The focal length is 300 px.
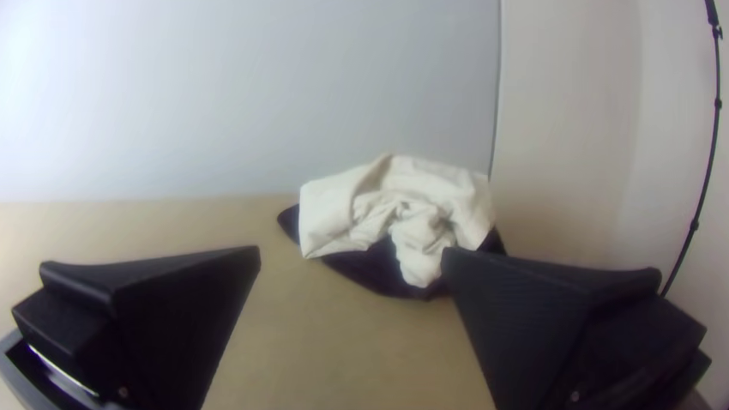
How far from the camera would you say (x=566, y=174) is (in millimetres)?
869

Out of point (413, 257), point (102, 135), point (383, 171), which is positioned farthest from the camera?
point (102, 135)

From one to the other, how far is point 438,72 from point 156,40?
2.220ft

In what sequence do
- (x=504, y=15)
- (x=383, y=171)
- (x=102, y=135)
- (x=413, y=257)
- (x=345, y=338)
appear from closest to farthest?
(x=345, y=338), (x=413, y=257), (x=383, y=171), (x=102, y=135), (x=504, y=15)

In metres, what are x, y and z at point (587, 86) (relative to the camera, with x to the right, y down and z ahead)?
(0.804, -0.397, 0.760)

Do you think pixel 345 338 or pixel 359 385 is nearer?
pixel 359 385

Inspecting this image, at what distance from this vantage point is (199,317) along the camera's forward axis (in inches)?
2.58

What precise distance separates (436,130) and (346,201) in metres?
0.450

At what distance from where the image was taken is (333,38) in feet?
1.846

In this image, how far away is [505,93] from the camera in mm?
698

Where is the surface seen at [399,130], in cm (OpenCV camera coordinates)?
(8.3, -17.4, 67.8)

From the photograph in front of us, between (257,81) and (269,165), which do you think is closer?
(257,81)

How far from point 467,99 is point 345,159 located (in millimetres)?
351

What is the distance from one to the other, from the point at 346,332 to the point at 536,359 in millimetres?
221

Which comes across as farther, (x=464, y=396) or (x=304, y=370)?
(x=304, y=370)

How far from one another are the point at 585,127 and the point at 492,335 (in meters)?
1.110

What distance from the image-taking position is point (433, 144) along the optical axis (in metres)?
0.713

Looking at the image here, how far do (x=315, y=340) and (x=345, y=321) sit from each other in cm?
3.7

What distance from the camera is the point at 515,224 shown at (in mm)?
880

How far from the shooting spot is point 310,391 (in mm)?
190

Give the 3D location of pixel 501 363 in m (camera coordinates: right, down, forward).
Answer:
(0.040, 0.047, 0.070)

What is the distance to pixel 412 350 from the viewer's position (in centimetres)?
23.4

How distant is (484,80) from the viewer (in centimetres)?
67.8
